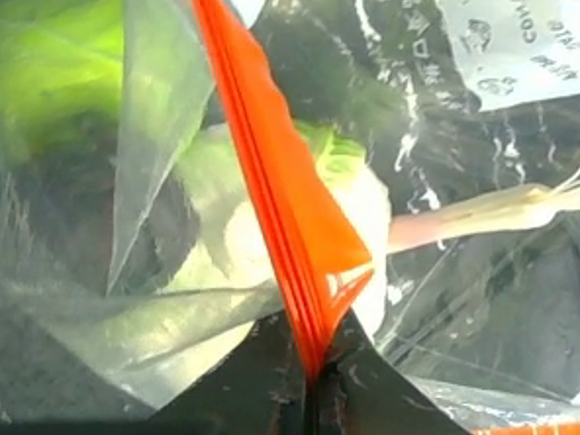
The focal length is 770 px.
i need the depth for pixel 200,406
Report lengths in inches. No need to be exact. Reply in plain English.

Depth: 3 inches.

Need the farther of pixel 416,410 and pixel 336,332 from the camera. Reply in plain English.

pixel 336,332

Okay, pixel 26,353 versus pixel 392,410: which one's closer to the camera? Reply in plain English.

Pixel 392,410 is nearer the lens.

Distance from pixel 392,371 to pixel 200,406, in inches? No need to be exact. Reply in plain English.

Estimated: 1 inch.

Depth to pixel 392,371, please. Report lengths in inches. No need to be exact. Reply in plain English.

I'd say 4 inches.

